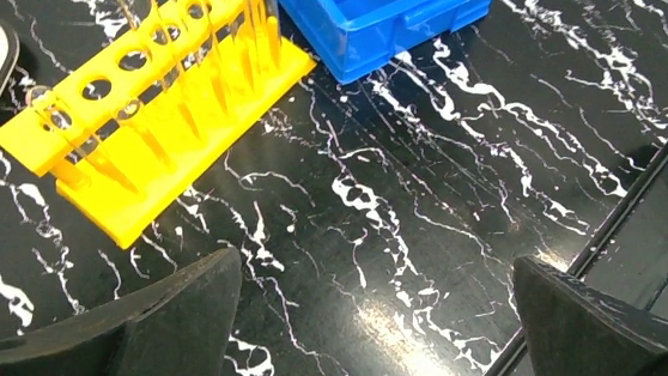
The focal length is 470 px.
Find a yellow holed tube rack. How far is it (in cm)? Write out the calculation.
Position in the image: (156, 153)
Endpoints: (117, 40), (224, 150)
Size in pixels = √((224 - 117)² + (150 - 40)²) = 153 px
Real size ≈ 11.4 cm
Distance from the camera = focal length · real size / size in pixels = 470 · 11.4 / 153 = 35.0 cm
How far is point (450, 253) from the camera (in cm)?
40.5
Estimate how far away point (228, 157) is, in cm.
40.9
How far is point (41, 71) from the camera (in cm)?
41.5
